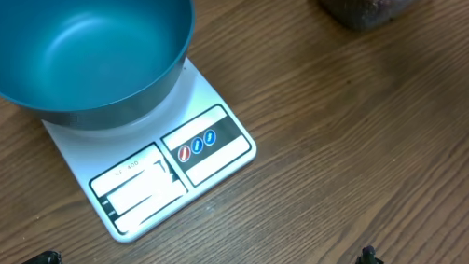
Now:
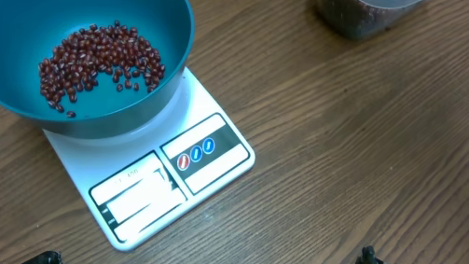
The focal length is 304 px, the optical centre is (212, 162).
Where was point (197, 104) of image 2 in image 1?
[198, 95]
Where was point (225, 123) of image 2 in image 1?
[226, 115]
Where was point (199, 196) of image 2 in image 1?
[199, 188]
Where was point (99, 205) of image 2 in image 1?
[99, 197]
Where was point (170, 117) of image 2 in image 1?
[170, 108]
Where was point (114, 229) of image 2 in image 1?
[114, 221]
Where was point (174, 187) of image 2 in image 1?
[175, 178]
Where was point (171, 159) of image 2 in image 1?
[171, 151]
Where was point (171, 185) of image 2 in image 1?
[171, 176]
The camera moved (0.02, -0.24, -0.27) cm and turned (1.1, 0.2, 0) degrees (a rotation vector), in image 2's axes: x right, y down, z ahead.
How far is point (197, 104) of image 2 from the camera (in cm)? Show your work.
Match in image 1: (198, 95)
Lens distortion: small
With the camera's turn undone = (198, 95) rotated by (-1.1, -0.2, 0) degrees = (197, 101)
Shift in y = 101 - 104 = -3 px, too small to triangulate
Depth: about 29.8 cm
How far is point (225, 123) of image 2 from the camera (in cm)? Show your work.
Match in image 1: (226, 115)
Lens distortion: small
With the camera's turn undone = (226, 115) rotated by (-1.1, -0.2, 0) degrees = (225, 121)
Shift in y = 121 - 123 = -2 px, too small to triangulate
Depth: about 29.4 cm
